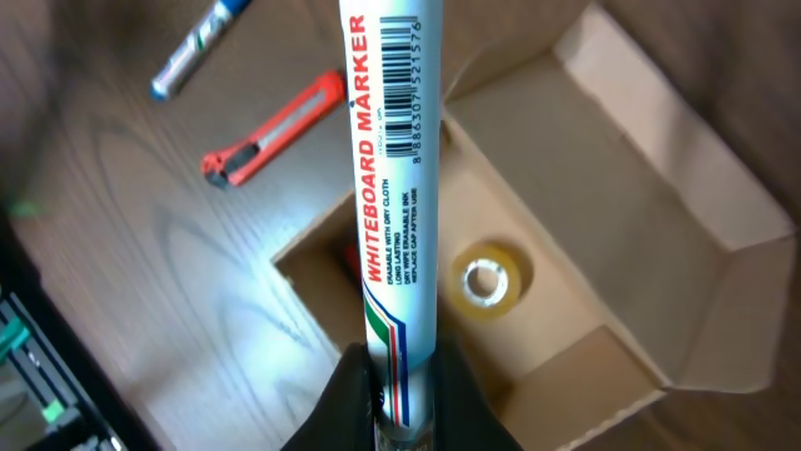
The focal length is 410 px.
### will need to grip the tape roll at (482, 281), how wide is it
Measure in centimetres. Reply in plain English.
In reality, the tape roll at (482, 281) is 5.8 centimetres wide.

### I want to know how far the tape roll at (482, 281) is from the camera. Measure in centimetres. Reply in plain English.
The distance from the camera to the tape roll at (482, 281) is 31.3 centimetres.

